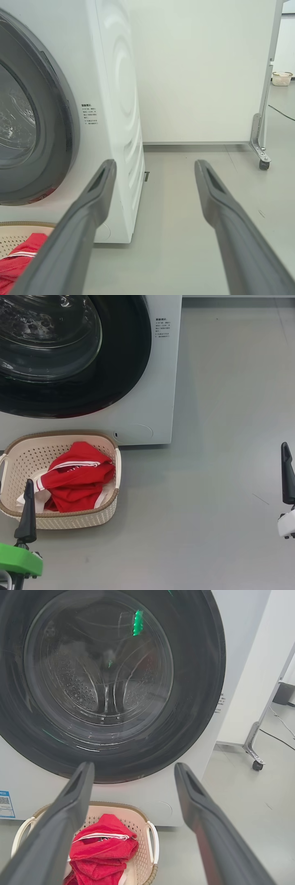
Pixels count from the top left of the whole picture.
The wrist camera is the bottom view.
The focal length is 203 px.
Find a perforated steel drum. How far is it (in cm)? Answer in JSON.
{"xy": [67, 688], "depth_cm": 45.3}
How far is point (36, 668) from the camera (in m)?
0.40
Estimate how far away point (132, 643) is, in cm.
39.9
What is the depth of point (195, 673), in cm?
38.2
